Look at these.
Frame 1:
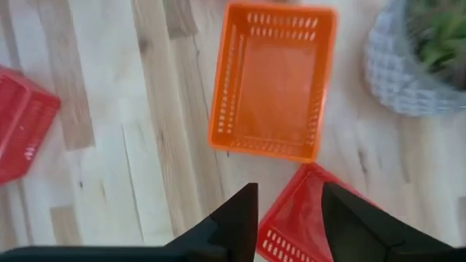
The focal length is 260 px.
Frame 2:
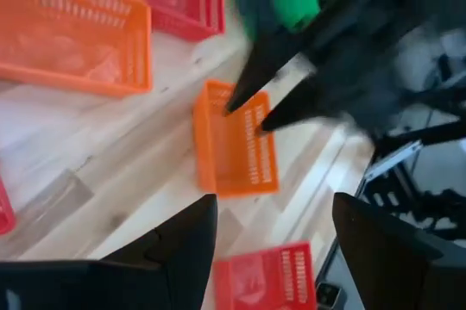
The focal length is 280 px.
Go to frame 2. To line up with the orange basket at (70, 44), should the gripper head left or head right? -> left
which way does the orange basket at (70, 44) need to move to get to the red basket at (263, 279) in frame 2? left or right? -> right
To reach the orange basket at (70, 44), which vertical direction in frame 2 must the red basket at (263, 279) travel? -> up
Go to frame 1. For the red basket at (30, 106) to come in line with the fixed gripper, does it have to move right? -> Yes.
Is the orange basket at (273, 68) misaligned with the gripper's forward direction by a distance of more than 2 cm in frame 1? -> Yes.
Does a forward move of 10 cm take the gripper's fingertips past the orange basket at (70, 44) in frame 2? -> No.
